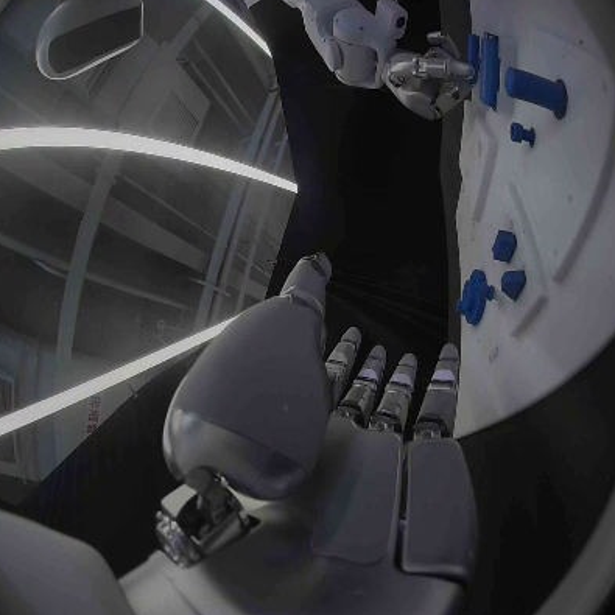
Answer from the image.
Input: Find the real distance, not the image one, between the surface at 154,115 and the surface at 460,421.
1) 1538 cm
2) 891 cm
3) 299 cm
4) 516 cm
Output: 3)
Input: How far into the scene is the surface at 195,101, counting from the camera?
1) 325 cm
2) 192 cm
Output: 2)
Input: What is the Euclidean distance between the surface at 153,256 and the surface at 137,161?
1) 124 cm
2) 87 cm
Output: 2)
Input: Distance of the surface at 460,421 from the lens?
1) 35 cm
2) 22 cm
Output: 2)
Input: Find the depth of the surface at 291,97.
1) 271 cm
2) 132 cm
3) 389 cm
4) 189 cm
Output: 2)
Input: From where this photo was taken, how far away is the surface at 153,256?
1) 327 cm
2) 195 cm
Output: 2)
